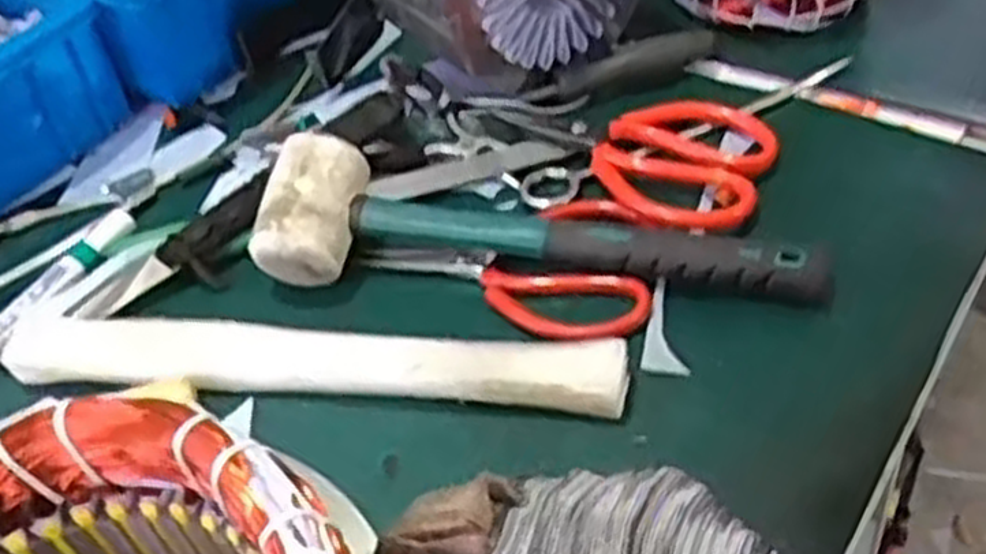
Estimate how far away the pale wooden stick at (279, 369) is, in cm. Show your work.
Opposite edges: (3, 350), (630, 381)
True size ≈ 30.1 cm
Size in the image = √((630 − 3)² + (381 − 350)²) = 628 px
Focal length ≈ 1040 px
Depth = focal length × true size ÷ size in the image = 1040 × 30.1 ÷ 628 = 49.8 cm
